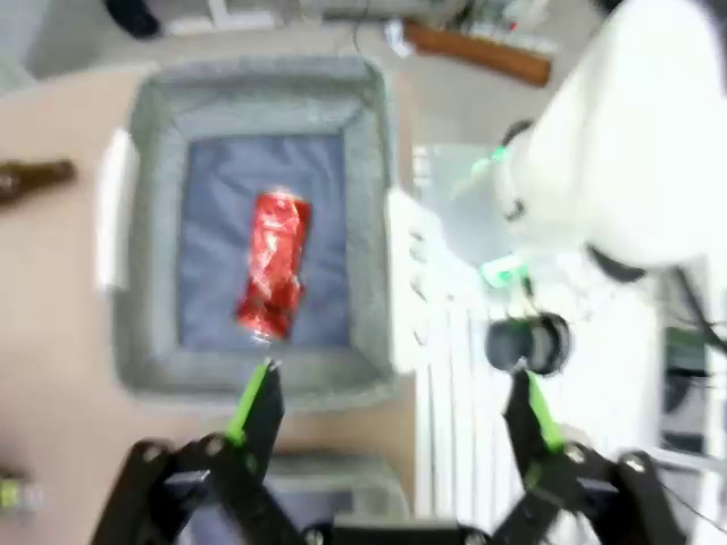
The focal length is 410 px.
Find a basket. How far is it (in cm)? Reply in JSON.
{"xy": [256, 80], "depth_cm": 33.0}
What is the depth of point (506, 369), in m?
0.498
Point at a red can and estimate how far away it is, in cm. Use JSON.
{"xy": [274, 265], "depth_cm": 33.6}
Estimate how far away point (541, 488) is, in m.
0.078
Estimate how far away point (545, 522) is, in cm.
6.9
